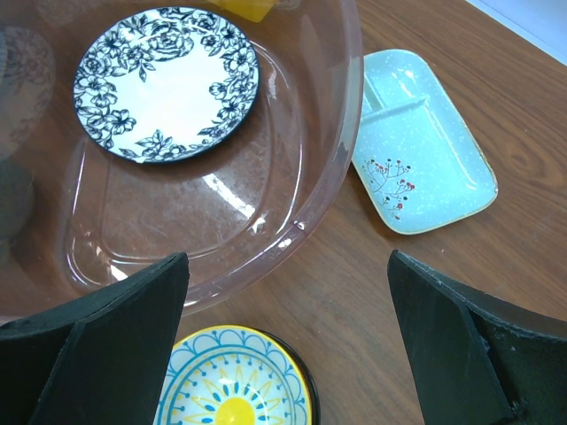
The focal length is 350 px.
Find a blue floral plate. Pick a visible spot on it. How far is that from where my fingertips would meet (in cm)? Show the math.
Where the fingertips would meet: pixel (287, 259), depth: about 14.9 cm
Blue floral plate: pixel (166, 84), depth: about 41.6 cm
Ahead = object depth - fingertip depth = 41.6 - 14.9 = 26.7 cm
Right of the fingertips: about -14.8 cm
Down from the fingertips: about -17.8 cm
Distance = sqrt(ahead^2 + right^2 + down^2) = sqrt(26.7^2 + (-14.8)^2 + (-17.8)^2) = 35.3 cm
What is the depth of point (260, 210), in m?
0.378
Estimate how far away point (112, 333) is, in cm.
8.6
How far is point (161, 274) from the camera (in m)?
0.118
